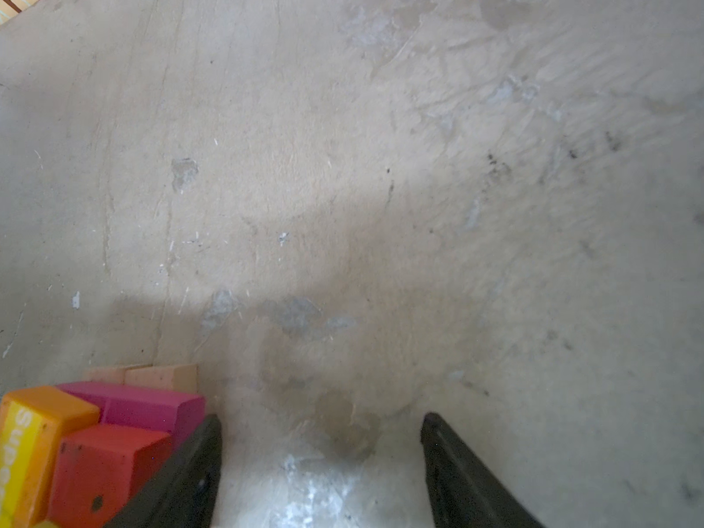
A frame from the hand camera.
Q: If the gripper's lateral error is its position minus the red block located at (108, 457)'s, with leftward positive in the camera view, is that error positive or negative?
A: negative
Q: A stop to keep the magenta block located at (169, 411) from being dragged toward the gripper should go on which side of the magenta block located at (169, 411), left or right, in the camera's view?
A: right
Q: In the camera view, is neither 'the gripper is left of the magenta block located at (169, 411)' nor 'the magenta block located at (169, 411) is right of the gripper' false?
A: no
